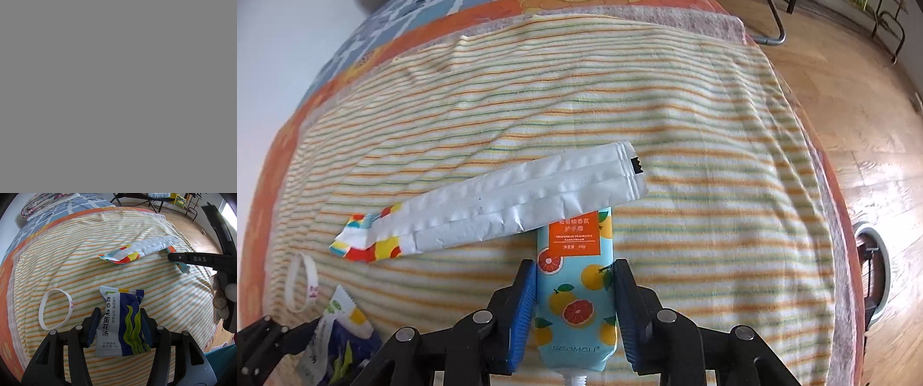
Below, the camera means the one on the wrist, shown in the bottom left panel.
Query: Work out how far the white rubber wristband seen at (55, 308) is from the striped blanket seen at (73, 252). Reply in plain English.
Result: The white rubber wristband seen at (55, 308) and the striped blanket seen at (73, 252) are 10.9 cm apart.
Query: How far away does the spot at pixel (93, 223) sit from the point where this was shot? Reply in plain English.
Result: The camera is separated from the spot at pixel (93, 223) by 20.8 cm.
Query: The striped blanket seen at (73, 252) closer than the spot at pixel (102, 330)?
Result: no
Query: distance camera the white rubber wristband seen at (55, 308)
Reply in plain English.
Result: The camera sees the white rubber wristband seen at (55, 308) at a depth of 11.6 cm.
